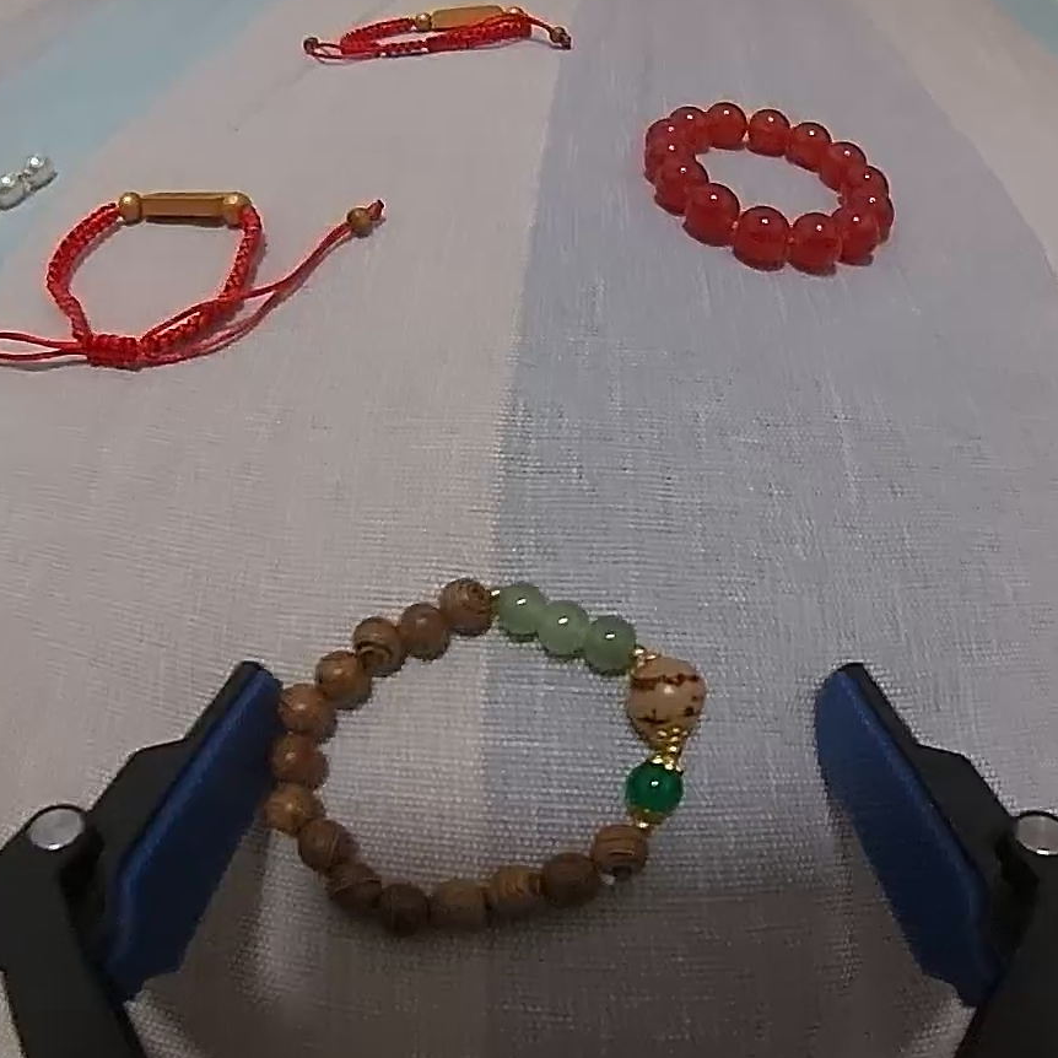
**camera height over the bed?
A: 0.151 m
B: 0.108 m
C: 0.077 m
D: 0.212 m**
B

